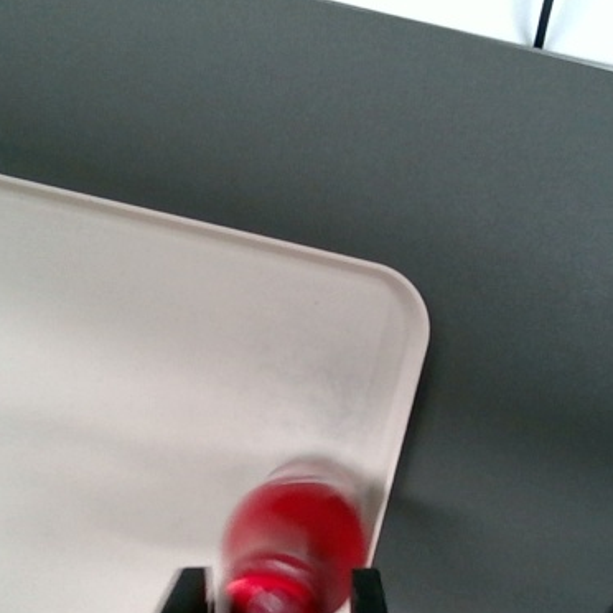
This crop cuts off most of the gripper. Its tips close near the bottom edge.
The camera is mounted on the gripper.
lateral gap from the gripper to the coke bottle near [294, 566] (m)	right 0.006
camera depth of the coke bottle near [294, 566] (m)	0.150
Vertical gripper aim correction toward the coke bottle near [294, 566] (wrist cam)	up
